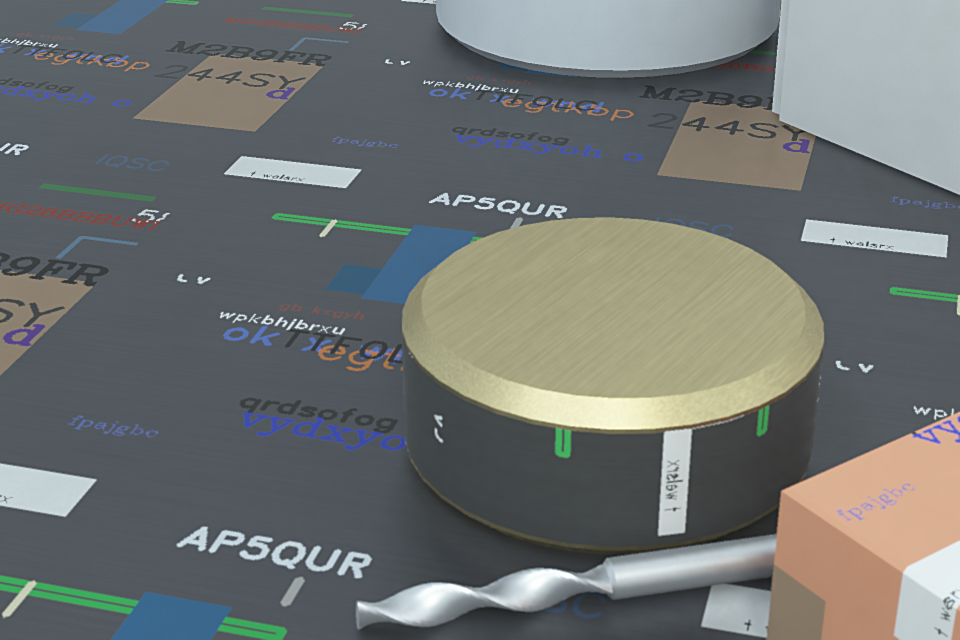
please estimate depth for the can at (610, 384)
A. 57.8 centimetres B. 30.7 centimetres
B.
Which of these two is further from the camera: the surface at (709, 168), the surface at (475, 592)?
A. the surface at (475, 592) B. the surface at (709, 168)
B.
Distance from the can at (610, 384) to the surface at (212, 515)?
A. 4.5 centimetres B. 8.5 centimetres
B.
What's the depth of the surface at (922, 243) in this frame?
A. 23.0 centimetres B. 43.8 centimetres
B.
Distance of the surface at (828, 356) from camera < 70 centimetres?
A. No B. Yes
B.
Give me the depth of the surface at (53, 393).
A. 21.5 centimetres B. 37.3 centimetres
B.
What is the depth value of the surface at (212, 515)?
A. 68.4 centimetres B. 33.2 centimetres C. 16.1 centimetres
B.
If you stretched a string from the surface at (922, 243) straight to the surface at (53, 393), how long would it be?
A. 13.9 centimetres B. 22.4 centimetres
B.
